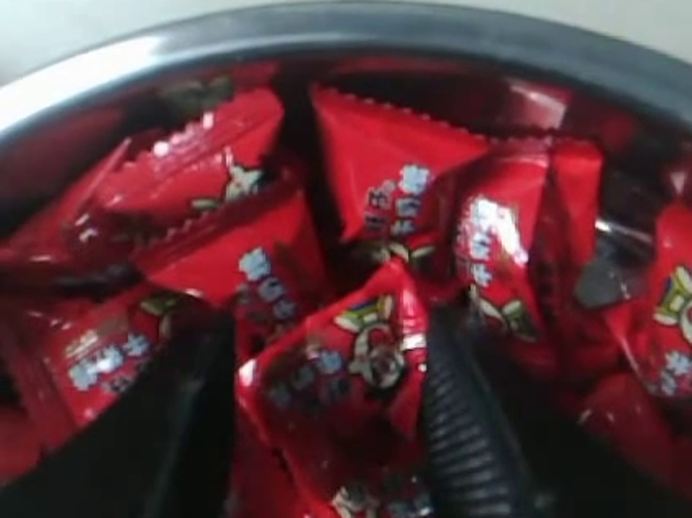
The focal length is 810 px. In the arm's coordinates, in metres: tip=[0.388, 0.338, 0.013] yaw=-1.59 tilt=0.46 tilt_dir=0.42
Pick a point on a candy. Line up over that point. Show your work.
Candy: at (394, 159)
Going straight down, the gripper lands at: (339, 356)
Error right in the image ~ 0.008 m
Error up in the image ~ 0.030 m
Image right, in the arm's axes = (cos(yaw), sin(yaw)) = (cos(-1.59), sin(-1.59)) = (-0.019, -1.000)
Image up, in the arm's axes = (-sin(yaw), cos(yaw)) = (1.000, -0.019)
Move = error right * image right + error up * image up = 0.008 * (-0.019, -1.000) + 0.030 * (1.000, -0.019) = (0.030, -0.009) m
New position = tip + move = (0.388, 0.338) + (0.030, -0.009) = (0.418, 0.329) m
Length of the move = sqrt(0.030**2 + (-0.009)**2) = 0.031 m
Lined up before the move (within 0.02 m)? 0.031 >= 0.02, so no
